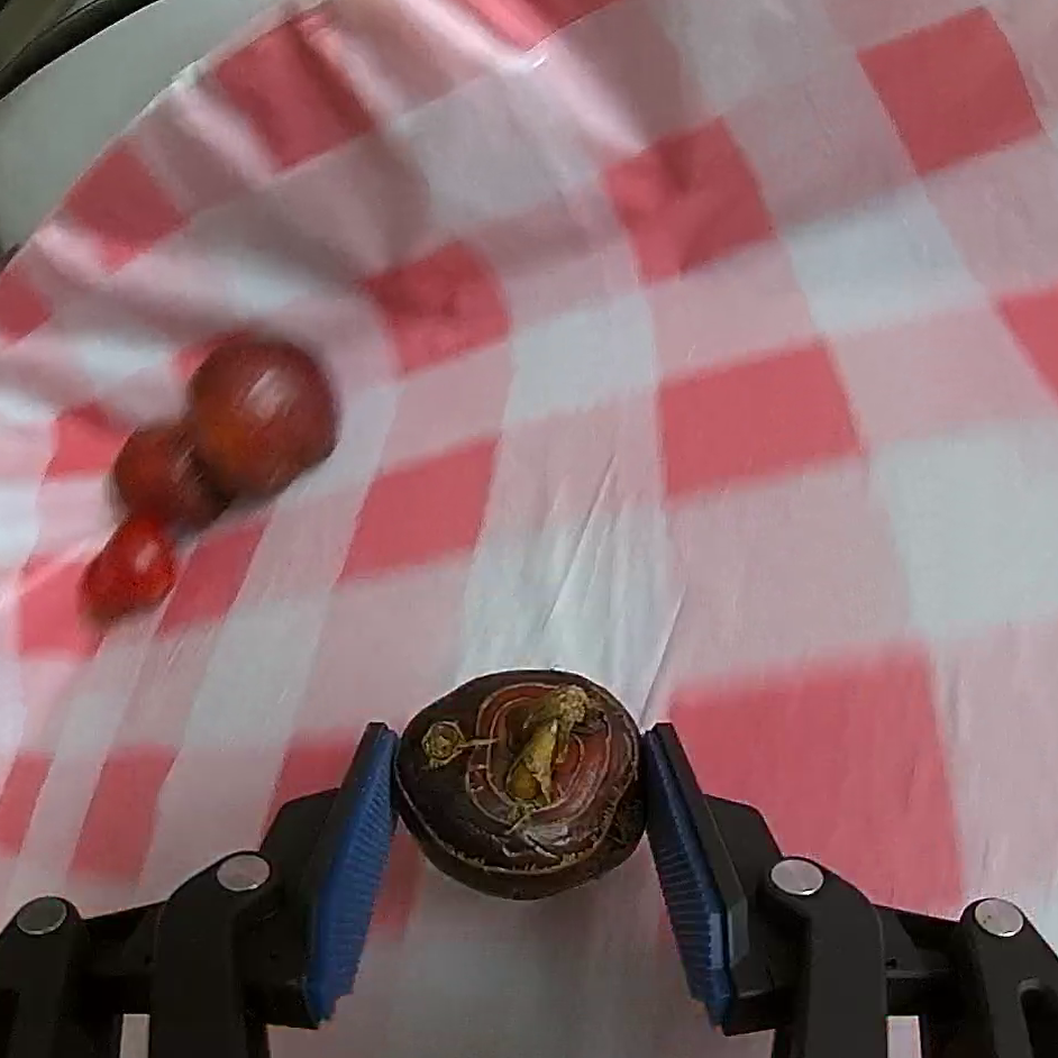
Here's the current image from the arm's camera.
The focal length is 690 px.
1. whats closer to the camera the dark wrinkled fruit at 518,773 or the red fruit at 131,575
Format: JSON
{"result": "dark wrinkled fruit"}
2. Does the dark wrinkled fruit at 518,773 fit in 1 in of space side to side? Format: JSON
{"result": false}
